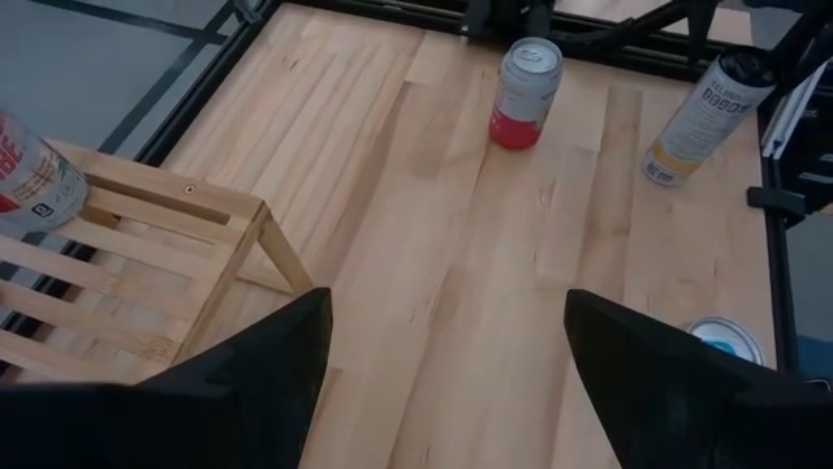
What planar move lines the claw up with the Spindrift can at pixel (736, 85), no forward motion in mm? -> right by 278; up by 57
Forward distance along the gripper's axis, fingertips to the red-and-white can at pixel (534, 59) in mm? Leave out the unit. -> 383
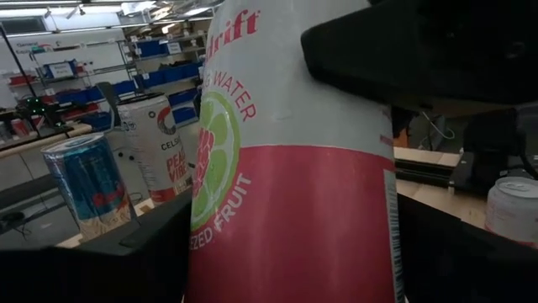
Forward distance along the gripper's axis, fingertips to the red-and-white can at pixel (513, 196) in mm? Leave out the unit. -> 222
